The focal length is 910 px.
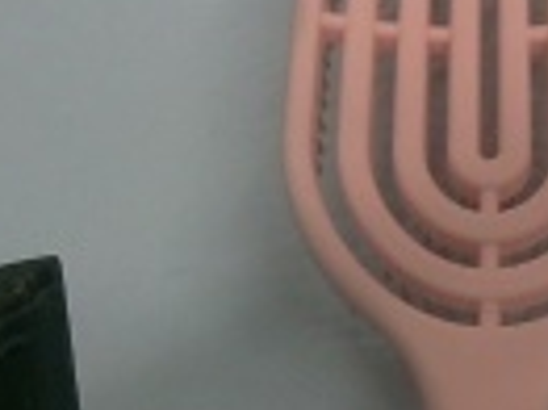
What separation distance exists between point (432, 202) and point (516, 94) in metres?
0.025

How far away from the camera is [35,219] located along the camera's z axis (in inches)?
8.21

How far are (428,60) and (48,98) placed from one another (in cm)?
9.7

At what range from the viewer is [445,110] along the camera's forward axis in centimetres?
16.4

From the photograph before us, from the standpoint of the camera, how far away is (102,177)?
0.209 meters

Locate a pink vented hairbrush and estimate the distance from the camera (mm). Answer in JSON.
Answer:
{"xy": [495, 156], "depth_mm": 158}

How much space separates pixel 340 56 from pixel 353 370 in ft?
0.196

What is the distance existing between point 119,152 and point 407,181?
3.18 inches

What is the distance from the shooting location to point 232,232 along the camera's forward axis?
19.6 centimetres

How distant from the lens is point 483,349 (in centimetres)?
14.5

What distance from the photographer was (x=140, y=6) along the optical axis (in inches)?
9.03

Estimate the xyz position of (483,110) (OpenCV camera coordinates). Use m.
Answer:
(0.038, -0.017, 0.163)

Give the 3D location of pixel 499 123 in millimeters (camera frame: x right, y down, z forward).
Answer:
(40, -14, 156)

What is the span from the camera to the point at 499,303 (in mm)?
147

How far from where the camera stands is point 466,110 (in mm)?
157
